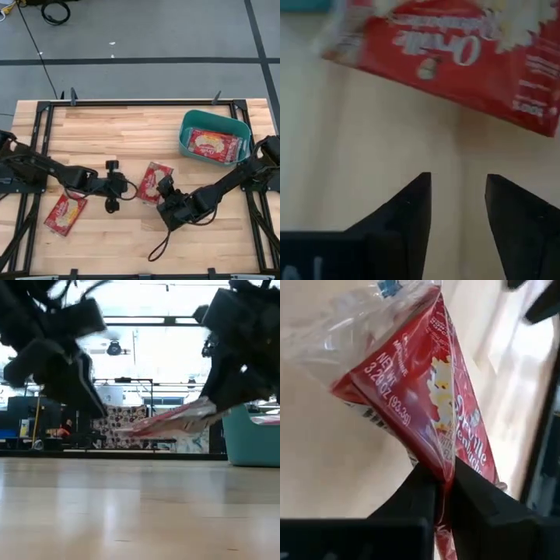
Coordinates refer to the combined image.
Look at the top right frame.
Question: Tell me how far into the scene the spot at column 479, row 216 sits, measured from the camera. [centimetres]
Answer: It's about 16.0 cm away.

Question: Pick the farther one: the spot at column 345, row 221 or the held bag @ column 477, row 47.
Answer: The spot at column 345, row 221 is deeper.

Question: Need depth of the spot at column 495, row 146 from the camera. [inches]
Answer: About 6.8 in from the camera.

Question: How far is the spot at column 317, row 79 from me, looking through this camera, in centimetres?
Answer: Roughly 26.2 cm.

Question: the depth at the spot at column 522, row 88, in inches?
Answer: The spot at column 522, row 88 sits about 4.6 in away.

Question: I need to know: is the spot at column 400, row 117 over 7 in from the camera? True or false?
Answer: True

